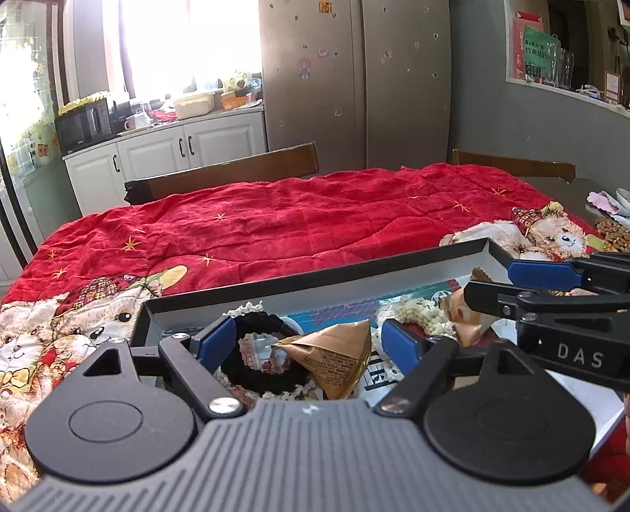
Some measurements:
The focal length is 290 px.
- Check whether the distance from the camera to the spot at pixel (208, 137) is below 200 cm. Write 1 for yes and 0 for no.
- 1
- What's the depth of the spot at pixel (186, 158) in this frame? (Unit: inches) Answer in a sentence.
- From the viewpoint of this photo, the spot at pixel (186, 158) is 59.6 in away.
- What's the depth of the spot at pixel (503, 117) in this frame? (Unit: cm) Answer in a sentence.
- The spot at pixel (503, 117) lies at roughly 97.6 cm from the camera.
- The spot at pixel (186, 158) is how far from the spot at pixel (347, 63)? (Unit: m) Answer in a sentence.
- The direct distance between the spot at pixel (347, 63) and the spot at pixel (186, 158) works out to 1.015 m.
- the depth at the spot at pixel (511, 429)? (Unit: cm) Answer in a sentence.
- Looking through the camera, the spot at pixel (511, 429) is about 4.2 cm away.
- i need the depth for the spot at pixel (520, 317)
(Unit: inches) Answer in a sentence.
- The range from the camera to the spot at pixel (520, 317) is 4.0 in.
